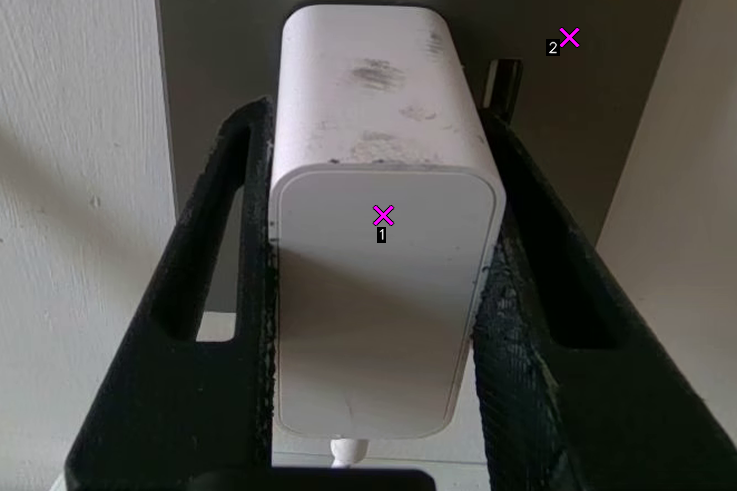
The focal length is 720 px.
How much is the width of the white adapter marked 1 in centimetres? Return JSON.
{"answer_cm": 3.0}
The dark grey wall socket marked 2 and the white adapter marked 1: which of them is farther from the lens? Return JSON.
{"answer": "dark grey wall socket"}
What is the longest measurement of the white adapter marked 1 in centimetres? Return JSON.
{"answer_cm": 7.2}
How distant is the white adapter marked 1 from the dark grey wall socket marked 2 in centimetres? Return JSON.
{"answer_cm": 5.5}
